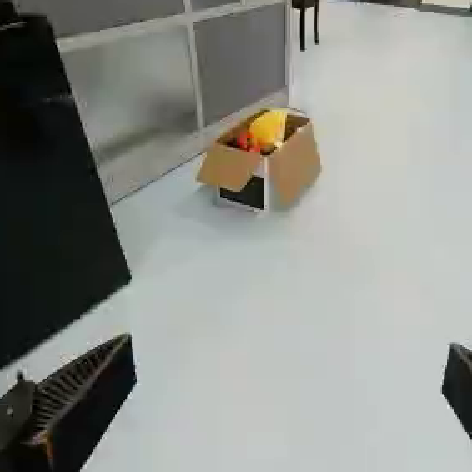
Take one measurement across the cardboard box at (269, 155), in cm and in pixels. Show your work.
Physical size ≈ 55.5 cm
Endpoints: (224, 201), (307, 118)
Size in the image = √((307 − 224)² + (201 − 118)²) = 117 px
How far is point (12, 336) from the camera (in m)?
1.115
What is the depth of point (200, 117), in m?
2.096
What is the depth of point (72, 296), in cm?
123.2
